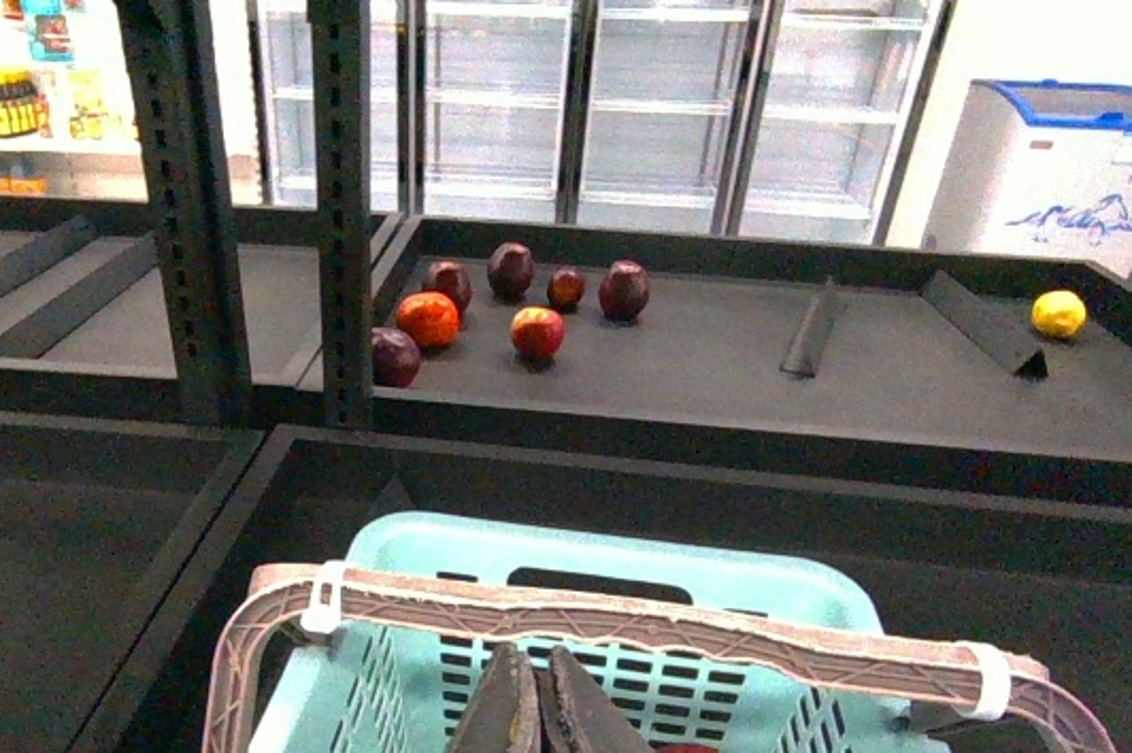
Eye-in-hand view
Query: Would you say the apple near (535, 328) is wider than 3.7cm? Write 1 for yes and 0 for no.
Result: 1
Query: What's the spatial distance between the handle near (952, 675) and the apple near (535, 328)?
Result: Around 96.2cm
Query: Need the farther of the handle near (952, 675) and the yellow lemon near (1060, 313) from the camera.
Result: The yellow lemon
